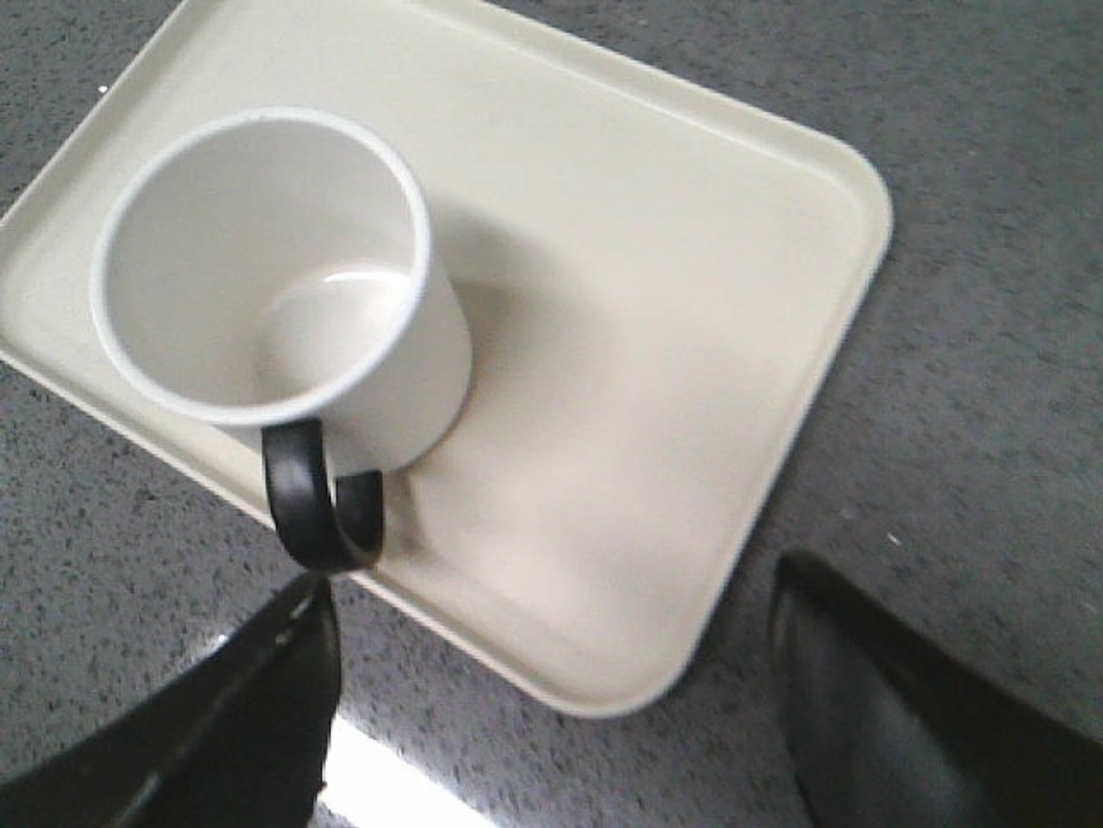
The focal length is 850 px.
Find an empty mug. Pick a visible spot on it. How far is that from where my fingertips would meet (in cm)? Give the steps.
Where the fingertips would meet: pixel (568, 627), depth ≈ 11.7 cm
Empty mug: pixel (285, 285), depth ≈ 32.3 cm
Ahead = object depth - fingertip depth = 32.3 - 11.7 = 20.6 cm
Right of the fingertips ≈ -10.2 cm
Down from the fingertips ≈ -7.3 cm
Straight-line distance = √(ahead² + right² + down²) = √(20.6² + (-10.2)² + (-7.3)²) = 24.1 cm
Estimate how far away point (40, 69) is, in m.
0.380
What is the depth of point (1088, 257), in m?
0.305
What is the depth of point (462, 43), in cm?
36.0
